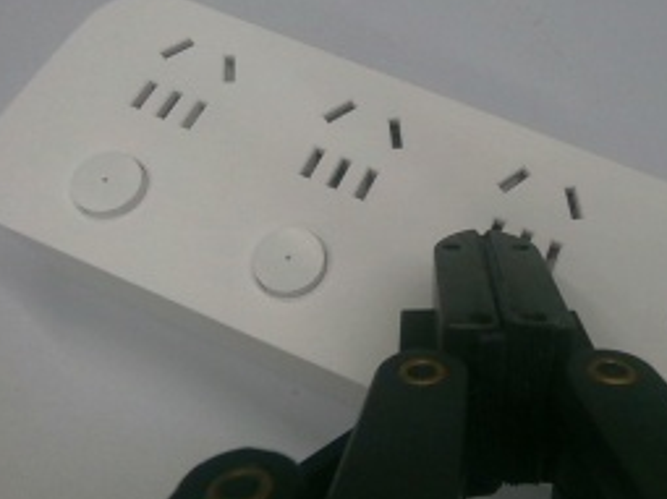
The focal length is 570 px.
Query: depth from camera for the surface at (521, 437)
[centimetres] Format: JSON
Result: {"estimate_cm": 7.5}
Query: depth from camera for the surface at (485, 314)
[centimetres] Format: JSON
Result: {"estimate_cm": 7.5}
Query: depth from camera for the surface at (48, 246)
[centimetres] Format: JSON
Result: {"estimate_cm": 12.2}
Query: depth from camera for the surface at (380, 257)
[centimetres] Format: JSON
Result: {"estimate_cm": 11.4}
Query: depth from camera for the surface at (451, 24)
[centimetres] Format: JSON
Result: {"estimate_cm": 17.5}
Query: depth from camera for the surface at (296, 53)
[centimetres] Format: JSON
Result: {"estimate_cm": 13.4}
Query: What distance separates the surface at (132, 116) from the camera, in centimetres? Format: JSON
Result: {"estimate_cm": 13.1}
